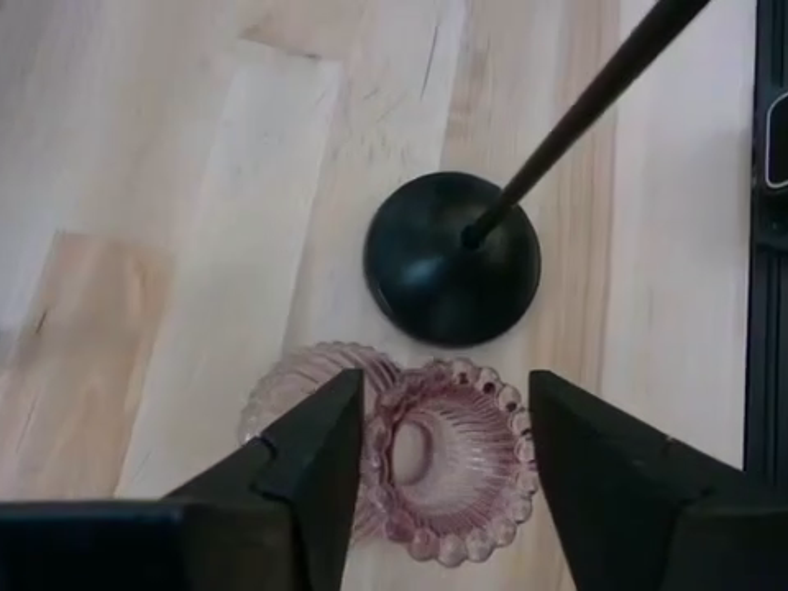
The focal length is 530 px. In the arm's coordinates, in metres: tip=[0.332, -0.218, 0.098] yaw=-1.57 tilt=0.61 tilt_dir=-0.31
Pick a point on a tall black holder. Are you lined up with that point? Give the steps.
Tall black holder: at (455, 279)
Where the gripper would land, going straight down: (364, 410)
Error right in the image ≈ 0.034 m
Error up in the image ≈ 0.052 m
Image right, in the arm's axes = (cos(yaw), sin(yaw)) = (cos(-1.57), sin(-1.57)) = (0.001, -1.000)
Image up, in the arm's axes = (-sin(yaw), cos(yaw)) = (1.000, 0.001)
Move = error right × image right + error up × image up = 0.034 × (0.001, -1.000) + 0.052 × (1.000, 0.001) = (0.052, -0.034) m
Goal = tip + move = (0.332, -0.218) + (0.052, -0.034) = (0.384, -0.252) m
Length of the move = √(0.052² + (-0.034)²) = 0.062 m
Lined up (within 0.02 m)? 0.062 ≥ 0.02, so no
